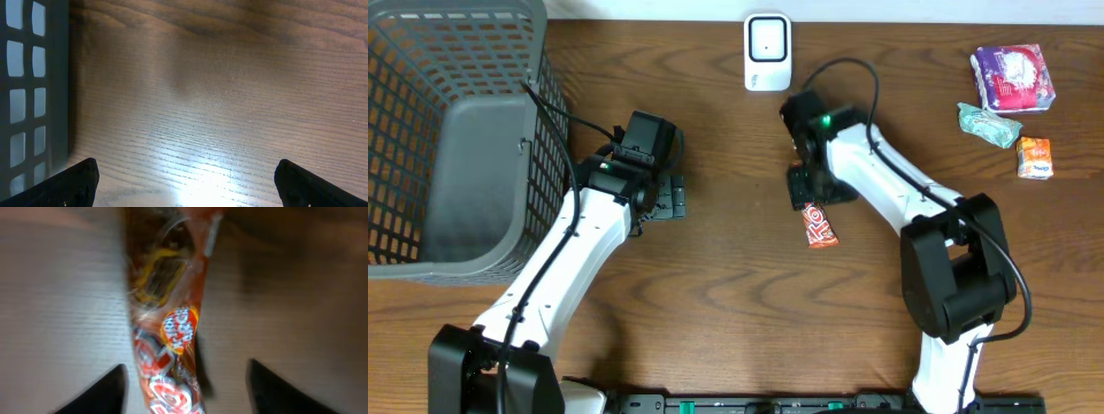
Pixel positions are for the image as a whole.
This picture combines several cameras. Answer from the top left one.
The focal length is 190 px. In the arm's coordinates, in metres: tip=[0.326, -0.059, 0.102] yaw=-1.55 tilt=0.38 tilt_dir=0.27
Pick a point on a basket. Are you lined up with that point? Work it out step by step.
Basket: at (34, 86)
Going straight down, the gripper lands at: (194, 125)
Error right in the image ≈ -0.137 m
Error up in the image ≈ 0.042 m
Image right, in the arm's axes = (cos(yaw), sin(yaw)) = (cos(-1.55), sin(-1.55)) = (0.021, -1.000)
Image up, in the arm's axes = (-sin(yaw), cos(yaw)) = (1.000, 0.021)
Move = error right * image right + error up * image up = -0.137 * (0.021, -1.000) + 0.042 * (1.000, 0.021) = (0.039, 0.138) m
New position = tip + move = (0.326, -0.059) + (0.039, 0.138) = (0.365, 0.079) m
Length of the move = sqrt(0.039^2 + 0.138^2) = 0.143 m
Lined up (within 0.02 m)? 0.143 >= 0.02, so no
